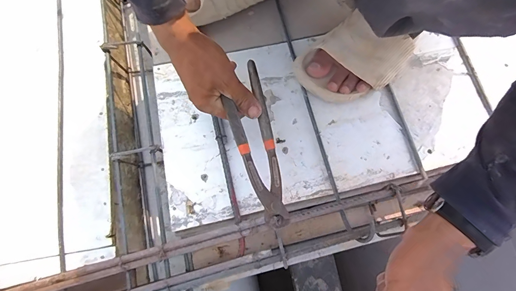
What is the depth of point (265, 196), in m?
0.368
